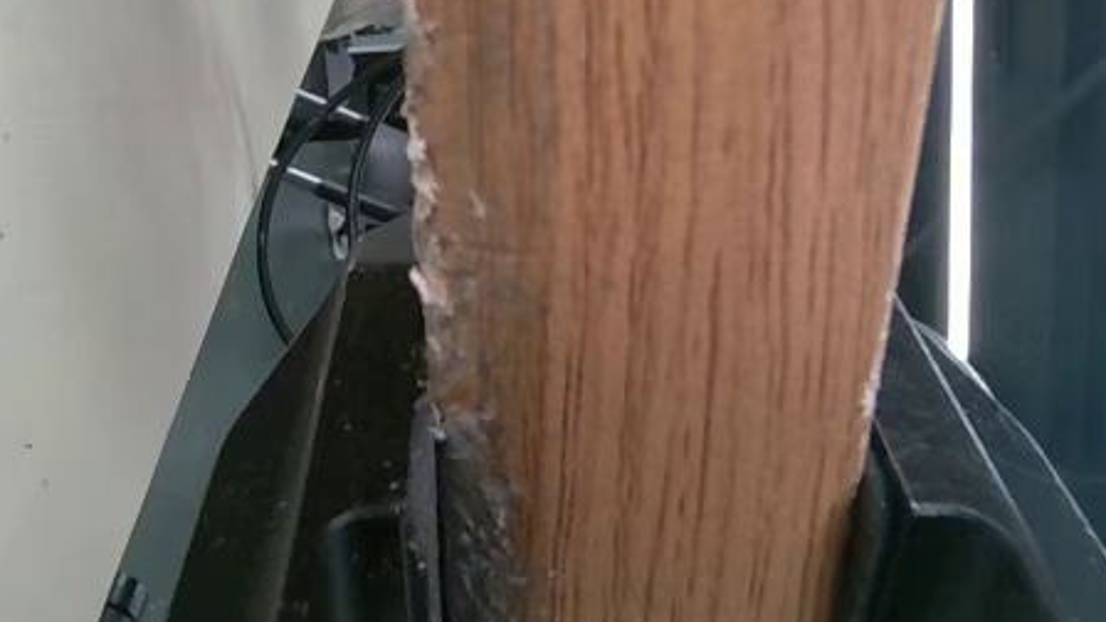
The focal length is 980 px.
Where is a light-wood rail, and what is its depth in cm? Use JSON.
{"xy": [680, 136], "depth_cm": 5.3}
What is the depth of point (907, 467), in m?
0.060
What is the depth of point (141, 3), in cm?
29.9
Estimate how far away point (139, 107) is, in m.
0.293
